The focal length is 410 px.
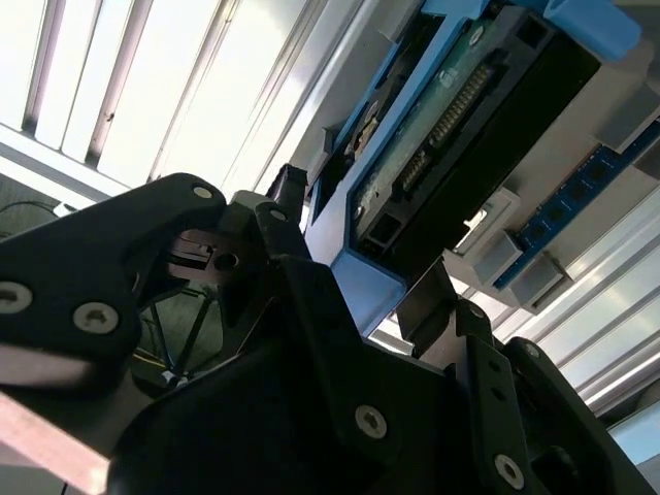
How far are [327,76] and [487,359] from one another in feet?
0.623

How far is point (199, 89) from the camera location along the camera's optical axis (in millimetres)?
242

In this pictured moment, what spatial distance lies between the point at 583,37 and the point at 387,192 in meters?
0.053

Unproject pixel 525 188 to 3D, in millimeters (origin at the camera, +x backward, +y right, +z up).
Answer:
(-261, 126, 37)

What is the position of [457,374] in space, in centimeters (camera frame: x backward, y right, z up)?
(-9.3, 2.9, -2.9)

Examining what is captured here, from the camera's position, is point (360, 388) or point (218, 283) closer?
point (360, 388)

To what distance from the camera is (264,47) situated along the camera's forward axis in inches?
9.02

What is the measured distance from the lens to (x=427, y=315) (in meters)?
0.126

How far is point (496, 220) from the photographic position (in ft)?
0.861

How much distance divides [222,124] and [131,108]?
5.6cm

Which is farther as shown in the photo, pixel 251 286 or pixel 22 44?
pixel 22 44

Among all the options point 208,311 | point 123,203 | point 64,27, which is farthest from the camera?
point 208,311

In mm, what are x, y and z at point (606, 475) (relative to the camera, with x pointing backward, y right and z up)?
(-82, 56, -46)

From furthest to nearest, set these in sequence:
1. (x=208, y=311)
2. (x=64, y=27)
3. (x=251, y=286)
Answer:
1. (x=208, y=311)
2. (x=64, y=27)
3. (x=251, y=286)

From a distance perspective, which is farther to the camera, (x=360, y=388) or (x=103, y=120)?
(x=103, y=120)

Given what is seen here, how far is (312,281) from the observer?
0.291 feet

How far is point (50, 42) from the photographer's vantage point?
0.230 m

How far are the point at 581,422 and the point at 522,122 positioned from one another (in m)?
0.070

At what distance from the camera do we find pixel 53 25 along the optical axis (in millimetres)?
225

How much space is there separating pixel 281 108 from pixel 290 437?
0.216 m

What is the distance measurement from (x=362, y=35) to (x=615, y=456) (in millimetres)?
214

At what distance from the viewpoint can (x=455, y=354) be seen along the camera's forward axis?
0.329ft

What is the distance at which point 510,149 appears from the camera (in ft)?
0.319
